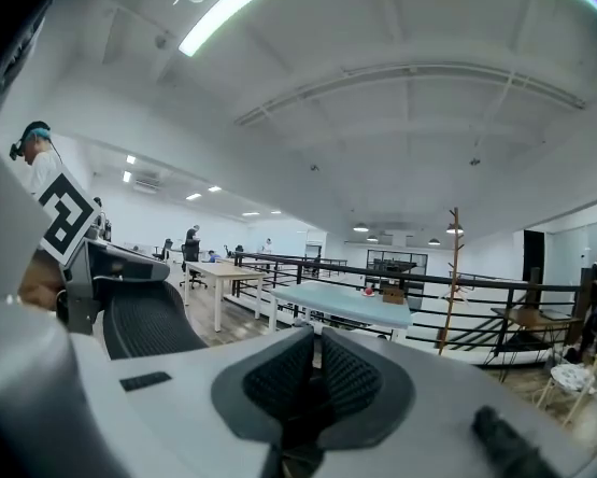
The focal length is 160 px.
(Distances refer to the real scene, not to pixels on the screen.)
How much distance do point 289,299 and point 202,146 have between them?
9.538 ft

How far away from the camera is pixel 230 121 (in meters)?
2.753

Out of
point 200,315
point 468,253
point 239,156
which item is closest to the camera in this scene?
point 200,315

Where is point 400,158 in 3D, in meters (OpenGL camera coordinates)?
(2.566, 2.111, -3.490)

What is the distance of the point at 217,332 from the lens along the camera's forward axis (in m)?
1.941

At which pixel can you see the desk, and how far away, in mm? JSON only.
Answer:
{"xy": [345, 301], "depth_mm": 1367}

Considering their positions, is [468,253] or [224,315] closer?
[224,315]

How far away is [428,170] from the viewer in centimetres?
350.6

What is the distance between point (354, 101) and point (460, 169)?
338.3 centimetres

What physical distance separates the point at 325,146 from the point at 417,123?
218.1cm

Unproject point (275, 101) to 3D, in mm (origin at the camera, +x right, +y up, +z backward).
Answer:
(-420, 2254, -2265)

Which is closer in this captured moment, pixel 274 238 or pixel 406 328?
pixel 406 328

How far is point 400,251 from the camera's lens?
7434 millimetres

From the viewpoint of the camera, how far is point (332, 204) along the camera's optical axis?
6668 millimetres

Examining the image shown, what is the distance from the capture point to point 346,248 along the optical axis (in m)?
8.491

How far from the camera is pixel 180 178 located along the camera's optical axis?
6026mm

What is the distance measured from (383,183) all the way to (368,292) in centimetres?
452.5

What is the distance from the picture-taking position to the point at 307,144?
3598mm
